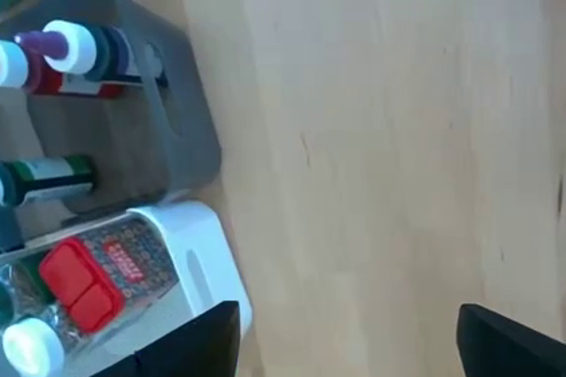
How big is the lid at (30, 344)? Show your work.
Physical size ≈ 4.3 cm
Edges: (19, 323), (48, 376)
Size in the image = sqrt((48 - 19)^2 + (376 - 323)^2) = 60 px
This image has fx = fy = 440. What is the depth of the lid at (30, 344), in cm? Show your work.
Depth = focal length * physical size / size in the image = 440 * 4.3 / 60 = 31.5 cm
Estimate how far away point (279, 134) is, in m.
0.32
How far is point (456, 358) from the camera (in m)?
0.33
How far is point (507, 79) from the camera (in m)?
0.27
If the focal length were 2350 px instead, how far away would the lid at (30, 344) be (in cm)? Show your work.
Depth = focal length * physical size / size in the image = 2350 * 4.3 / 60 = 168.4 cm
